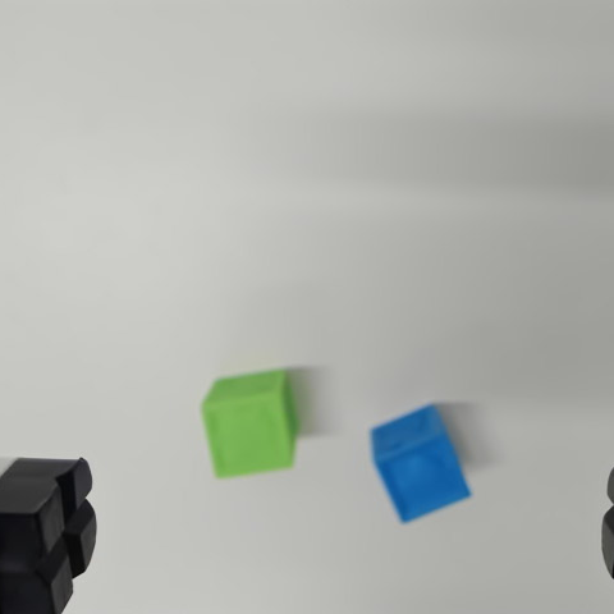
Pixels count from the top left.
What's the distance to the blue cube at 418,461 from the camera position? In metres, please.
The depth is 0.45 m.
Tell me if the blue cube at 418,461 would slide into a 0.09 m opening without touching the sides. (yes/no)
Yes.
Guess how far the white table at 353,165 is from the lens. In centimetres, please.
The white table at 353,165 sits about 45 cm away.
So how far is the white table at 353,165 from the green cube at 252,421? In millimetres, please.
About 188 mm, straight-line.
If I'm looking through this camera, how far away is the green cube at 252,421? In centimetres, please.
Its depth is about 43 cm.
